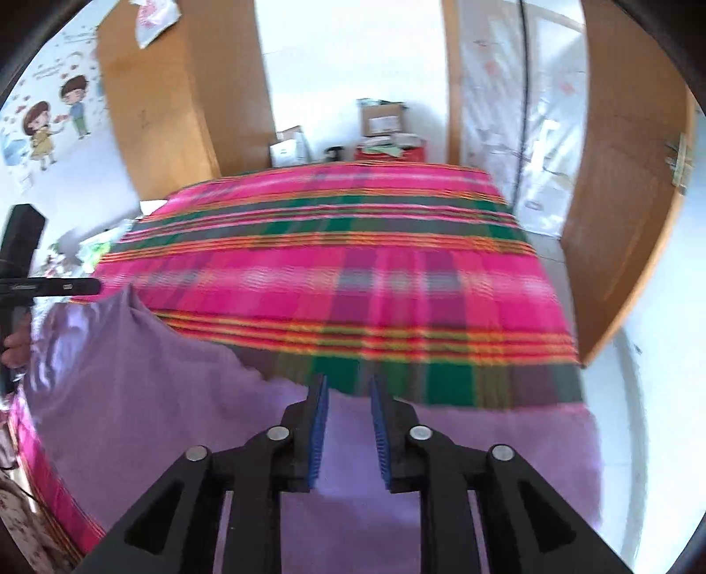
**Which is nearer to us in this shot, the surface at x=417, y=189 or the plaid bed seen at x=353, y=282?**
The plaid bed seen at x=353, y=282.

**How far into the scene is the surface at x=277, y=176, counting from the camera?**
About 19 inches.

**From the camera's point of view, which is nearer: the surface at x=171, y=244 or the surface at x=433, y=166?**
The surface at x=171, y=244.

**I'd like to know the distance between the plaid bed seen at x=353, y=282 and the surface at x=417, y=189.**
About 9 inches.

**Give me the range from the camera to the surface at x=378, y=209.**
About 13 inches.

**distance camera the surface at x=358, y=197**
About 15 inches.

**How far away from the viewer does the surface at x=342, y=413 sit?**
About 6 inches.

